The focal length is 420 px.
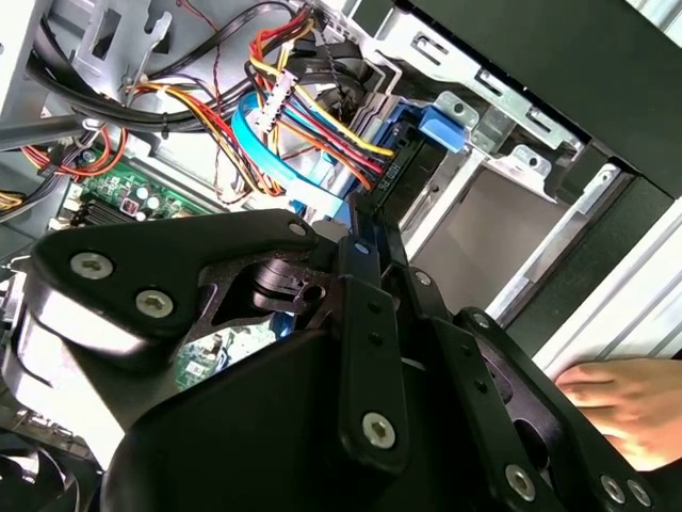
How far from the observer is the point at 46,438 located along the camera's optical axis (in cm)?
33.5

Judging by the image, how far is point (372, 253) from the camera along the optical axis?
12.6cm

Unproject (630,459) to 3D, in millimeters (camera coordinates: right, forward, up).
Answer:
(251, 359, -177)

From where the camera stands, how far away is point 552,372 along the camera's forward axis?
0.392 m

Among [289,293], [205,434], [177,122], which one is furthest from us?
[177,122]

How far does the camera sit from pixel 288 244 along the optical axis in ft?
0.349

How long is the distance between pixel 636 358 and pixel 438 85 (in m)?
0.370

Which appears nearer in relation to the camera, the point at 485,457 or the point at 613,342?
the point at 485,457

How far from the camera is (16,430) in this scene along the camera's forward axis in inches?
13.02

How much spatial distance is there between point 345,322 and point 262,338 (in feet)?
0.913

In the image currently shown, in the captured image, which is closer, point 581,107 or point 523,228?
point 581,107

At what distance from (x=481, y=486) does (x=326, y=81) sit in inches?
8.35

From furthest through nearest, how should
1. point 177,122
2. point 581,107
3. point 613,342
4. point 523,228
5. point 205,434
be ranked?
point 613,342 → point 177,122 → point 523,228 → point 581,107 → point 205,434

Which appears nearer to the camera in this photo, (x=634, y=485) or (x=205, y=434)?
(x=205, y=434)

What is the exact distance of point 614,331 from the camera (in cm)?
37.7

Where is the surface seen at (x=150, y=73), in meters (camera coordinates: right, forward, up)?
(-0.129, 0.285, 0.124)

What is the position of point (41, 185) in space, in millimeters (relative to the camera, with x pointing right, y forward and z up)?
(-208, 291, 48)

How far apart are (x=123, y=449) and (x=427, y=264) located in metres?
0.274

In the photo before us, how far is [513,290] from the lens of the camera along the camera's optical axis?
0.170 m

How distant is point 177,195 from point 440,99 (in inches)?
8.58

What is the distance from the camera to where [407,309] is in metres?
0.115

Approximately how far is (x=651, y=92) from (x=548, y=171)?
3.9cm

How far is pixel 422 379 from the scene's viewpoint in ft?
0.301
